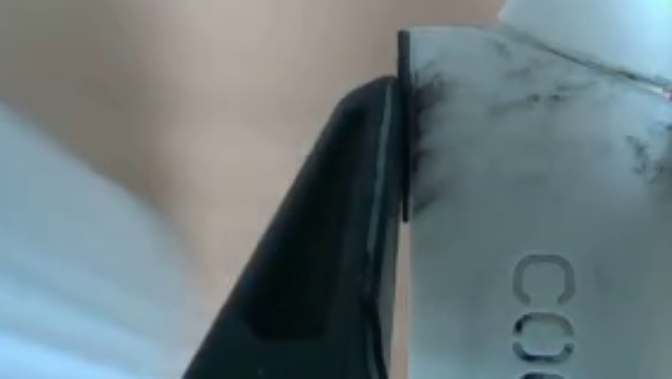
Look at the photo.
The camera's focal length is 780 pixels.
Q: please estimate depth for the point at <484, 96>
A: I'd estimate 5.2 in.
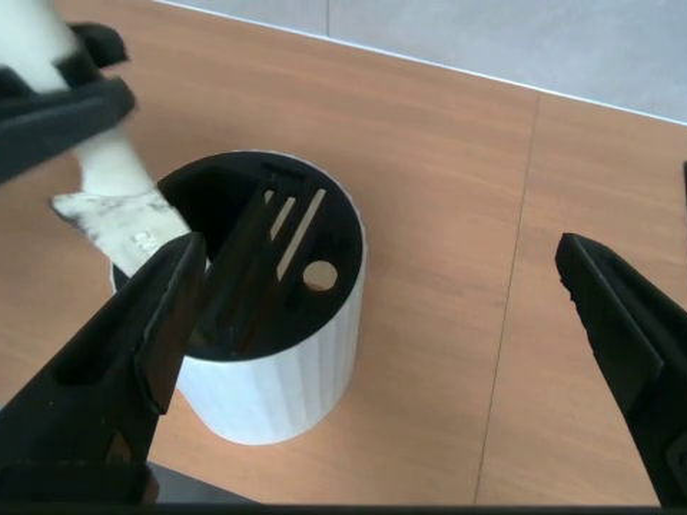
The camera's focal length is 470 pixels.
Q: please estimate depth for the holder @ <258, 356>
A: I'd estimate 10.6 in.
